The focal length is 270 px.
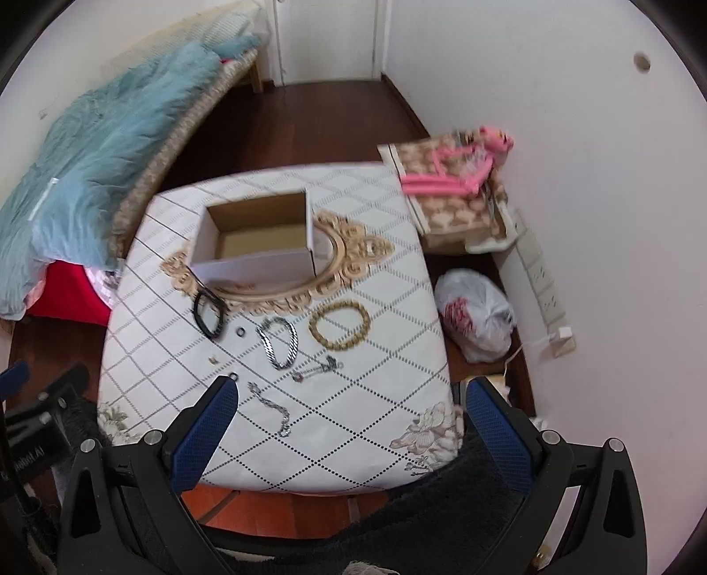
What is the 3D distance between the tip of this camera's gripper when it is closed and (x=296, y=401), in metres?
0.229

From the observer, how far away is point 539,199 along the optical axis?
1.898ft

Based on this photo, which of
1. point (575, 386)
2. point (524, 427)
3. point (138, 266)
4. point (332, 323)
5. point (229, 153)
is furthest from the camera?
point (229, 153)

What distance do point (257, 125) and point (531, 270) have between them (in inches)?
67.82

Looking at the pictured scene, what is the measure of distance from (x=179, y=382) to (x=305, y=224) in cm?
32.7

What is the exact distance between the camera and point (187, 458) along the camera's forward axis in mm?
63

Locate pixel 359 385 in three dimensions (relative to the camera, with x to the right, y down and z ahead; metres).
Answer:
(0.010, 0.108, 0.337)

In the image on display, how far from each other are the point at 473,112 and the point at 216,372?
3.749ft

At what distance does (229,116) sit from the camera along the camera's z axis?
1524 millimetres

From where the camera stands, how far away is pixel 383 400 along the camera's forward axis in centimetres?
32.8

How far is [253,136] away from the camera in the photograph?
1.362 meters

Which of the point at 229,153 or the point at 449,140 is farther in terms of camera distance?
the point at 229,153

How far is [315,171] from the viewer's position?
0.518m

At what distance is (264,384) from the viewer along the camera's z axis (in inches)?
13.14

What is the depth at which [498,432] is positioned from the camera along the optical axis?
7.7cm

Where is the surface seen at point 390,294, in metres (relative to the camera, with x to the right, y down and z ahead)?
(0.056, -0.009, 0.396)

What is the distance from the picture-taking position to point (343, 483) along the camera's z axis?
0.921 ft

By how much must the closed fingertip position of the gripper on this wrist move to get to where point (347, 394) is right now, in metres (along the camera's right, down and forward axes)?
(-0.007, 0.082, 0.202)

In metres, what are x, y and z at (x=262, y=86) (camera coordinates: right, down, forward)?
(-0.771, -1.838, 1.716)

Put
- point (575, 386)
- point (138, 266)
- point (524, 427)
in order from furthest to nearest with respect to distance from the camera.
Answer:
point (575, 386), point (138, 266), point (524, 427)

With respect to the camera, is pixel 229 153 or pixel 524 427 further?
pixel 229 153

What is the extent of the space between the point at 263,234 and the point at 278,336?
0.186 meters

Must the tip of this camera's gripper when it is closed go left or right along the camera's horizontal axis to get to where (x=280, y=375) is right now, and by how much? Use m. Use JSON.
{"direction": "left", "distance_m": 0.094}

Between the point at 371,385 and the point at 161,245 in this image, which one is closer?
the point at 371,385

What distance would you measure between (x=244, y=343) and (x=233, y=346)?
17mm

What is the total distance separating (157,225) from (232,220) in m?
0.217

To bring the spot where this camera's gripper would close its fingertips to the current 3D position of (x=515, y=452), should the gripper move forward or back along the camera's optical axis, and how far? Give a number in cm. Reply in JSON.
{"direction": "back", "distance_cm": 6.4}
